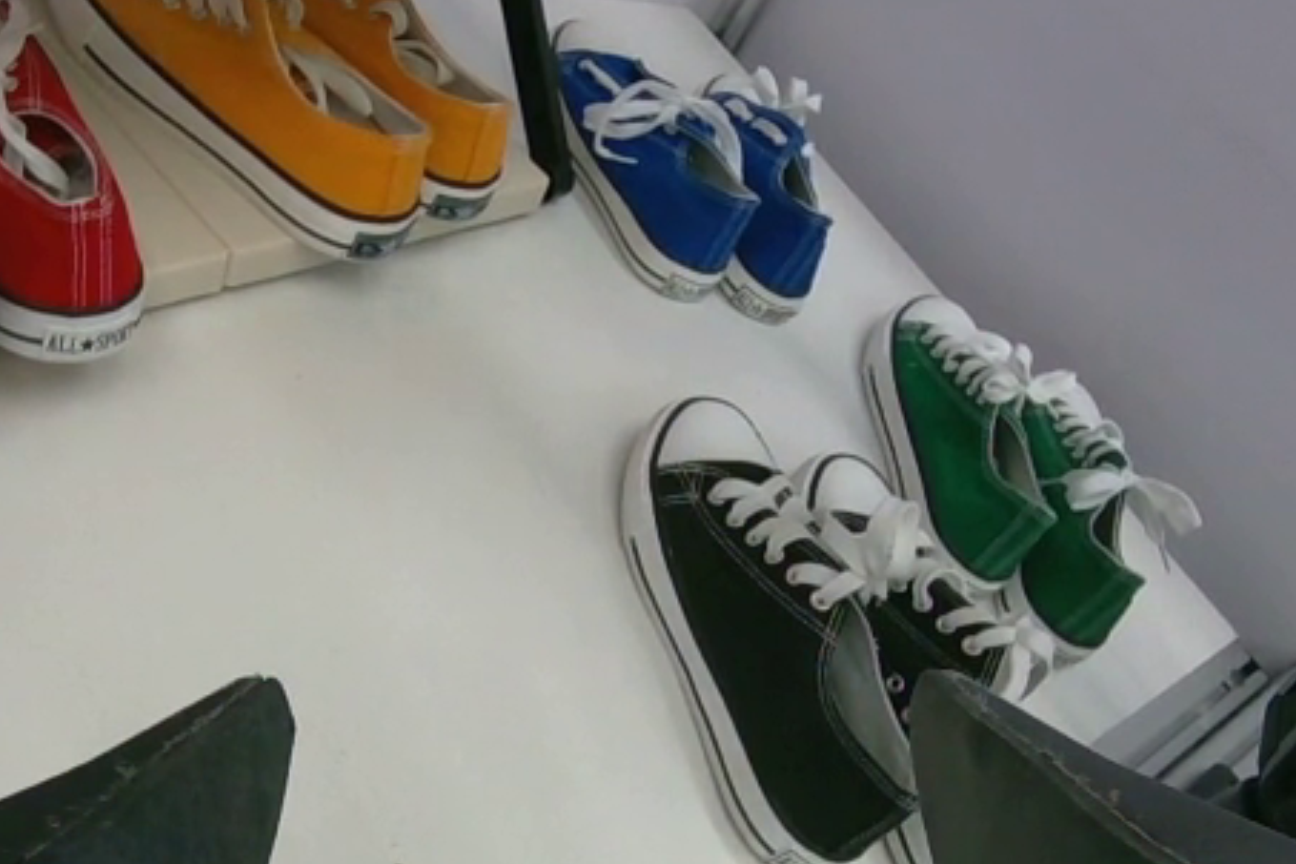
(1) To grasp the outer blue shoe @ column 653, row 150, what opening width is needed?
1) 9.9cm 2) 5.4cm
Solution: 1
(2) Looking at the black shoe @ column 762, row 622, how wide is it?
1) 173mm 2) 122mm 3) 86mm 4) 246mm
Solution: 3
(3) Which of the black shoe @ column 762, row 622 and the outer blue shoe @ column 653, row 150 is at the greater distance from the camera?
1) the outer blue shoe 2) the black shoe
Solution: 1
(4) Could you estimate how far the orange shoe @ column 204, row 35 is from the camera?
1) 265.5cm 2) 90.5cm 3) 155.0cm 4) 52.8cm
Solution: 4
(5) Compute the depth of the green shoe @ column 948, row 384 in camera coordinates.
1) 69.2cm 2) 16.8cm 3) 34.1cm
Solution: 1
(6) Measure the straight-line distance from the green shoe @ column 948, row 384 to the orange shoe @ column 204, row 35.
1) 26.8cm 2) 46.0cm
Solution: 2
